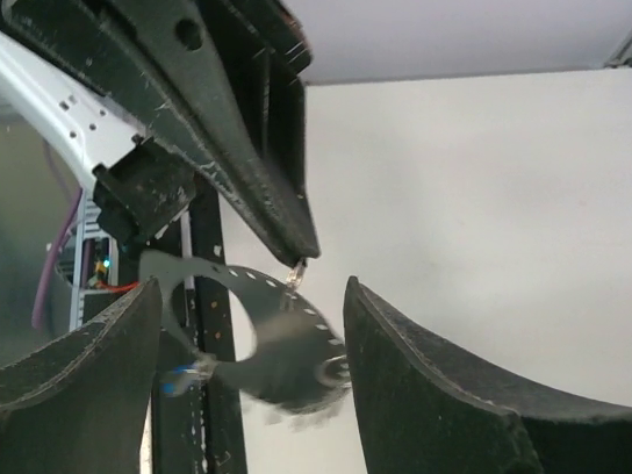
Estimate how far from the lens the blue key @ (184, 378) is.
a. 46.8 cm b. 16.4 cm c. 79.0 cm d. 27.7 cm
a.
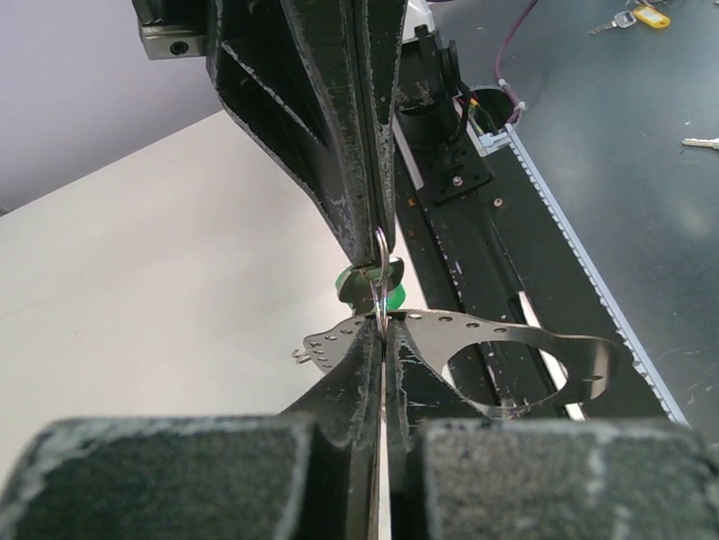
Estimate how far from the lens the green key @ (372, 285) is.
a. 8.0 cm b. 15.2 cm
b.
